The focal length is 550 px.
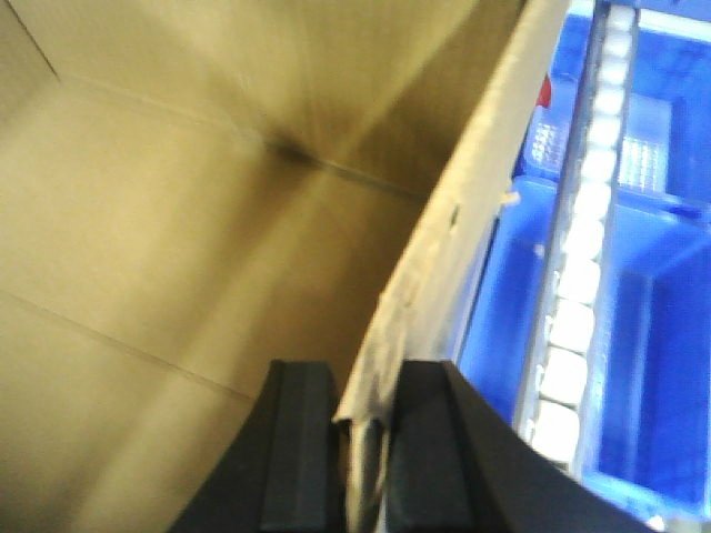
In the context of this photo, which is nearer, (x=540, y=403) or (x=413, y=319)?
(x=413, y=319)

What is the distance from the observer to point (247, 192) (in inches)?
13.68

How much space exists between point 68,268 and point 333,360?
166 millimetres

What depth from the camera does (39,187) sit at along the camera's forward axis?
354mm

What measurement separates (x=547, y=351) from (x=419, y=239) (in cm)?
27.2

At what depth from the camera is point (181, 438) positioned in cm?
27.9

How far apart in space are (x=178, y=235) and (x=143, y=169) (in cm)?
5.6

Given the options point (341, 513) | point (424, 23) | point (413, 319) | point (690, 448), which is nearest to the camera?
point (341, 513)

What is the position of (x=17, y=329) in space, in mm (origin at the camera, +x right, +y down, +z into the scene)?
(-192, 46, 312)

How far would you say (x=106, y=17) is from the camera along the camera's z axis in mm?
317

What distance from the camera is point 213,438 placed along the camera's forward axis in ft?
0.923

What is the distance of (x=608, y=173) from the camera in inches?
16.88

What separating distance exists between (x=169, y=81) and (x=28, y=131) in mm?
110

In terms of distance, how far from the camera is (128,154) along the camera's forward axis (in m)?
0.359

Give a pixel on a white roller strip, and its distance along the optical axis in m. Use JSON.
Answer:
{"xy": [577, 299], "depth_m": 0.356}

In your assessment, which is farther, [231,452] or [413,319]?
[413,319]

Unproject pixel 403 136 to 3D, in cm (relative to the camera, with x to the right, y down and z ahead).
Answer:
(2.7, -6.2, 30.5)

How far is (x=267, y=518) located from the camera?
0.071 metres
